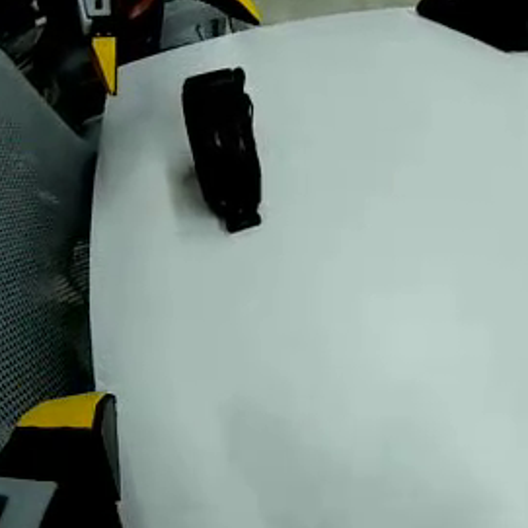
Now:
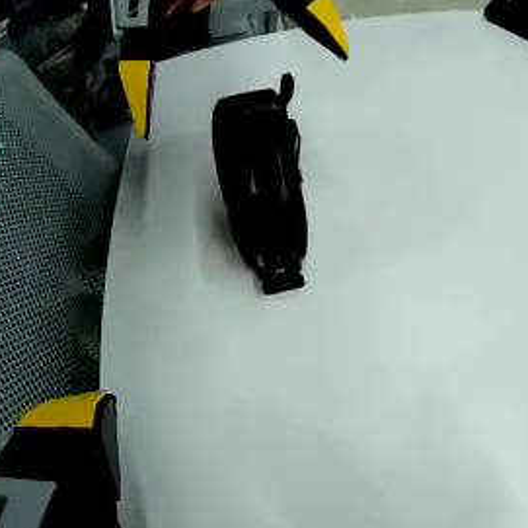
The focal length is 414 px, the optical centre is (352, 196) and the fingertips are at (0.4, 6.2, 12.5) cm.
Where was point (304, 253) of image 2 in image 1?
[259, 201]
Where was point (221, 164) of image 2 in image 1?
[189, 123]
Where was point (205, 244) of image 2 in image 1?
[175, 198]
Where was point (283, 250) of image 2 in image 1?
[242, 196]
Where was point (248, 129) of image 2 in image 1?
[214, 98]
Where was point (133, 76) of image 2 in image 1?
[105, 50]
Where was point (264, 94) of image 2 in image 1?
[224, 71]
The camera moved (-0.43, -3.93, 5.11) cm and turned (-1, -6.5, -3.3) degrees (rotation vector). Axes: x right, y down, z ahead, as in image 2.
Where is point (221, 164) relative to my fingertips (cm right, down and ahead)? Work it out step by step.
Same point in image 1: (189, 123)
Lens distortion: too large to triangulate
Depth ≈ 24.2 cm
Right of the camera ≈ -8.0 cm
Down from the camera ≈ -1.9 cm
Offset = (right, down, depth) - fingertips = (-8.0, -1.9, 24.2) - (0.4, 6.2, 12.5) = (-8.4, -8.1, 11.7) cm
Between the fingers? no
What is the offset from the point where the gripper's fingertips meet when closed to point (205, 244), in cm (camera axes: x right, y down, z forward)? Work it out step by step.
Same point in image 1: (175, 198)
Lens distortion: large, but it mostly cancels out here
Without the rotation = (175, 198) rotated by (1, 6.5, 3.3) degrees = (229, 182)
Parallax in y = 182 - 244 = -62 px
Pixels from centre = 182 - 196 = -14 px
Depth = (focal length · move down - pixels from centre · move ahead) / parallax = (414 · (-3.93) - (-14) · 5.11) / (-62) = (-1627.02 - (-71.54)) / (-62) = -1555.48 / (-62) = 25.1 cm
Right of the camera ≈ -9.4 cm
Down from the camera ≈ 3.1 cm
Offset = (right, down, depth) - fingertips = (-9.4, 3.1, 25.1) - (0.4, 6.2, 12.5) = (-9.8, -3.1, 12.6) cm
Between the fingers? no
